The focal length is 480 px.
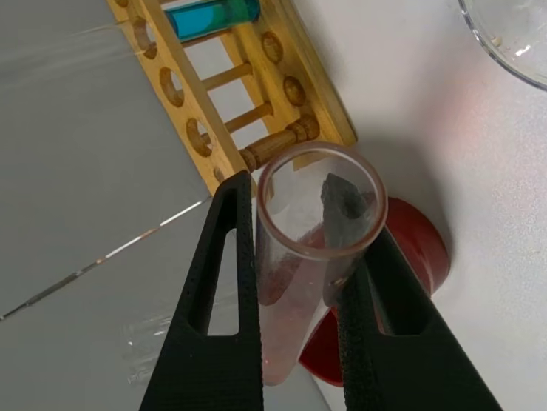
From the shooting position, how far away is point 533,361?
0.895 feet

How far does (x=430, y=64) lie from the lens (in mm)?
230

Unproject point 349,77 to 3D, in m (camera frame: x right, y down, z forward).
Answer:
(0.042, -0.072, 0.270)

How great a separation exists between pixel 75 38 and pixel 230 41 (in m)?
0.193

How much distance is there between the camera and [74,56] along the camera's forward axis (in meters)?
0.419

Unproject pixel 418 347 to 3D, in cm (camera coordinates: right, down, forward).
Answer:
(2.4, 2.3, 7.9)

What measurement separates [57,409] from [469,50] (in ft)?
1.295

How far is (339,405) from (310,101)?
34.6 centimetres

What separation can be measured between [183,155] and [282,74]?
197 mm

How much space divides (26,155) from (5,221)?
58 millimetres

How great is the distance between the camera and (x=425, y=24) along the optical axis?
0.728 feet

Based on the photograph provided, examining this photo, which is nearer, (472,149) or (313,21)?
(472,149)

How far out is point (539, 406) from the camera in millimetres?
286

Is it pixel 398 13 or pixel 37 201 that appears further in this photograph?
pixel 37 201

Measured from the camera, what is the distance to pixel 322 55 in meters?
0.277

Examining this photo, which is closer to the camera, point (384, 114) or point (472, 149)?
point (472, 149)

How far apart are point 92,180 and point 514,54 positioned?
0.345m

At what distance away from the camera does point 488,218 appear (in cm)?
24.9

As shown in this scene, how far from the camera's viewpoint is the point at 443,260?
0.275 m

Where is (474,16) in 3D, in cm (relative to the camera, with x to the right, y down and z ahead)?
(8.0, -7.5, 19.4)

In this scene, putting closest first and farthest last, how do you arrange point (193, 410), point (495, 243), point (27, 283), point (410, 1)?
point (193, 410), point (410, 1), point (495, 243), point (27, 283)

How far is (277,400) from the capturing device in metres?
0.490

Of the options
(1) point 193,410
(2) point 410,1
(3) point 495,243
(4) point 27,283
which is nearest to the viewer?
(1) point 193,410
